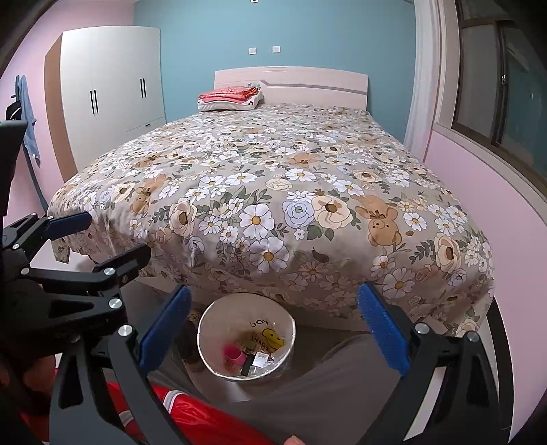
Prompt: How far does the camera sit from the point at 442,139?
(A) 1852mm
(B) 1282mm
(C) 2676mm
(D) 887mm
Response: B

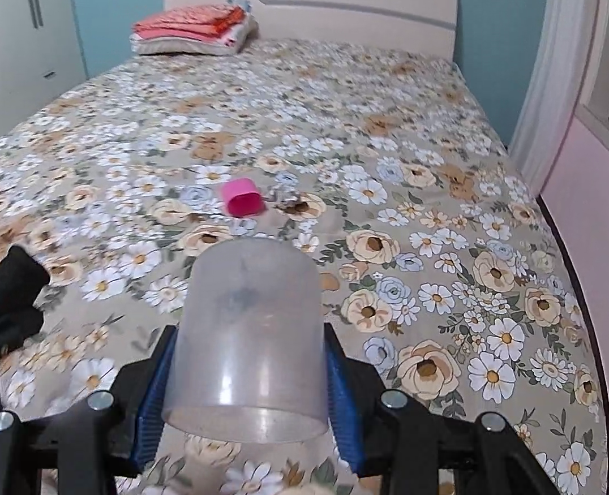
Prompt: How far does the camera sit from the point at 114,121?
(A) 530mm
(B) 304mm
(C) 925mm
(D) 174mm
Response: C

